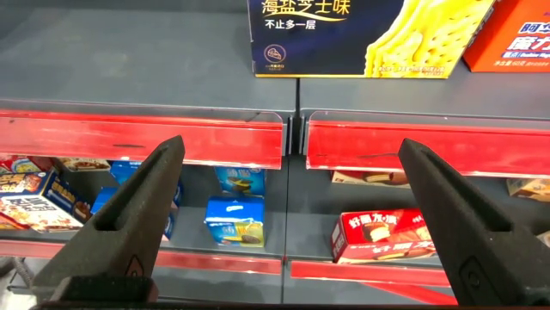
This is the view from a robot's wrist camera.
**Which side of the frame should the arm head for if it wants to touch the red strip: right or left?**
right

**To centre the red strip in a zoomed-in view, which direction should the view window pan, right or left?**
right

